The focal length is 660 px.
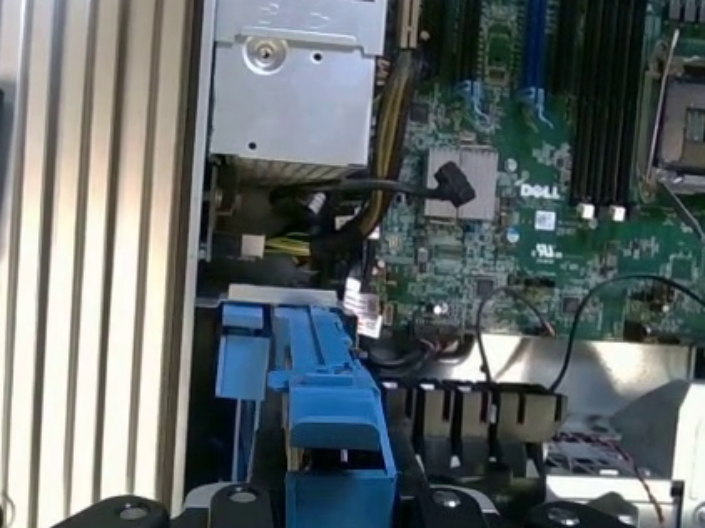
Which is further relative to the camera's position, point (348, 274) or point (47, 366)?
point (47, 366)

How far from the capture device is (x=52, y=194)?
0.40 metres

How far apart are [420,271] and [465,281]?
0.03m

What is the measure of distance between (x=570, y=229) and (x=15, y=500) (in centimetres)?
40.3

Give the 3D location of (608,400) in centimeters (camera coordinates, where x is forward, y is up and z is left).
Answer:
(47.2, -9.4, -17.5)

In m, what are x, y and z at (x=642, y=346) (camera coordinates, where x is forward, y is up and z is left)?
(0.472, -0.057, -0.197)

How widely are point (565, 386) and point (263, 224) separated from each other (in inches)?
9.34

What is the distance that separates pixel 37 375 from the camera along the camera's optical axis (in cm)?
40.5

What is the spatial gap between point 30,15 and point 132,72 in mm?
73

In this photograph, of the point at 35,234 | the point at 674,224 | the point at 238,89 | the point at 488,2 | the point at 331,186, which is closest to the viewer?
the point at 238,89

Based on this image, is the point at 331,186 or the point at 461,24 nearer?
the point at 331,186

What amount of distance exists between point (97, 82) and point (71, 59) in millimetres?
22

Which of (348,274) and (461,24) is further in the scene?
(461,24)

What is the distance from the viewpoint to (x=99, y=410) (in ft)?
1.35

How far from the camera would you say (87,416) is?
41.1 cm

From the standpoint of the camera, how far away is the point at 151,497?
0.42m

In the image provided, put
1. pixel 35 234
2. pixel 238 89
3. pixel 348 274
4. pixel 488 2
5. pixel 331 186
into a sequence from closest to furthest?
pixel 238 89 → pixel 331 186 → pixel 348 274 → pixel 35 234 → pixel 488 2

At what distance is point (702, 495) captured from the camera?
37.9cm

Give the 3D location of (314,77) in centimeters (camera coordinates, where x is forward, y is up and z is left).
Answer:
(26.1, 7.4, 1.5)

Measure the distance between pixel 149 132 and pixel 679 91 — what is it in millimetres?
344

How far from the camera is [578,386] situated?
0.47 metres

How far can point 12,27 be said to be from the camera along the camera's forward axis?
0.39 meters

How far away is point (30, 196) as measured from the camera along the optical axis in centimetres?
39.9
